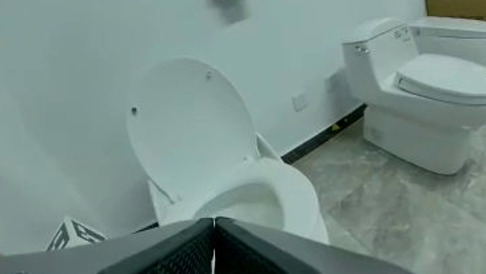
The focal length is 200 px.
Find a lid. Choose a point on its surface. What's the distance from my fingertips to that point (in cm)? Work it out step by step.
Where the fingertips would meet: at (204, 208), depth ≈ 10.7 cm
Lid: at (191, 124), depth ≈ 61.5 cm
Forward = object depth − fingertip depth = 61.5 − 10.7 = 50.8 cm
Right of the fingertips ≈ -7.2 cm
Down from the fingertips ≈ -1.8 cm
Total distance = √(forward² + right² + down²) = √(50.8² + (-7.2)² + (-1.8)²) = 51.3 cm
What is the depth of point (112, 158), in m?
0.894
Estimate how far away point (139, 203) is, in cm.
99.1
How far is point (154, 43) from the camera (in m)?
0.807
